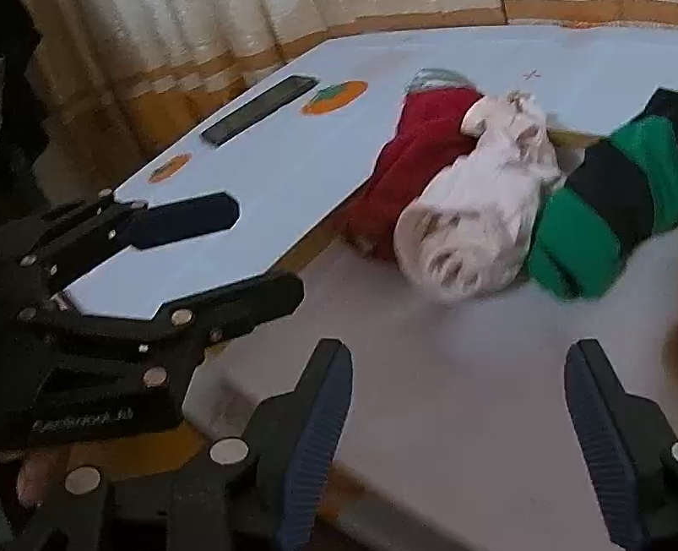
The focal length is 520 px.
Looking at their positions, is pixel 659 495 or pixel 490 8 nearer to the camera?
pixel 659 495

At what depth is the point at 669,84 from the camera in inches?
14.15

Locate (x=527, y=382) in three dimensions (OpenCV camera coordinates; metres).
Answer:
(0.086, 0.052, 0.229)

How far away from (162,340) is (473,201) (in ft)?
0.506

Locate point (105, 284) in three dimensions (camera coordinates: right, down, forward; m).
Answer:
(-0.223, 0.013, 0.458)

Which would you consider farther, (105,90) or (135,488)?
(105,90)

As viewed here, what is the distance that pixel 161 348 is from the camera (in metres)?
0.158

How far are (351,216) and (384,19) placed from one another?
1.699 ft

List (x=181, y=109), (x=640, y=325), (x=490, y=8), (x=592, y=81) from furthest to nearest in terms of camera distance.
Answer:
(x=181, y=109)
(x=490, y=8)
(x=592, y=81)
(x=640, y=325)

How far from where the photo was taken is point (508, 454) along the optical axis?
0.679 ft

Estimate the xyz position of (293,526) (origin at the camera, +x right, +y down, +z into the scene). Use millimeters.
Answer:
(-8, 38, 72)

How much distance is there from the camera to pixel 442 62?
0.554 metres

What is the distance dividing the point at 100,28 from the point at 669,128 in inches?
56.90

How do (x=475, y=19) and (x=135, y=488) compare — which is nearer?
(x=135, y=488)

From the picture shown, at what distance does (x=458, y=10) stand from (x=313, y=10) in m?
0.274

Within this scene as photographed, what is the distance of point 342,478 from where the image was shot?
0.226 metres

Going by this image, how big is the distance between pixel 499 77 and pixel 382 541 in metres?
0.442

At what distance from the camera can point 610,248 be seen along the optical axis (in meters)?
0.223

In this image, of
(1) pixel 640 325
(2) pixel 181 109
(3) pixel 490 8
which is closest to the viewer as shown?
(1) pixel 640 325

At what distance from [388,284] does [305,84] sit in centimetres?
41.7

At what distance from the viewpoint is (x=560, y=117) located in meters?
0.382

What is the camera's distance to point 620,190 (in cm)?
22.0

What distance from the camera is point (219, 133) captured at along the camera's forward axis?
624mm
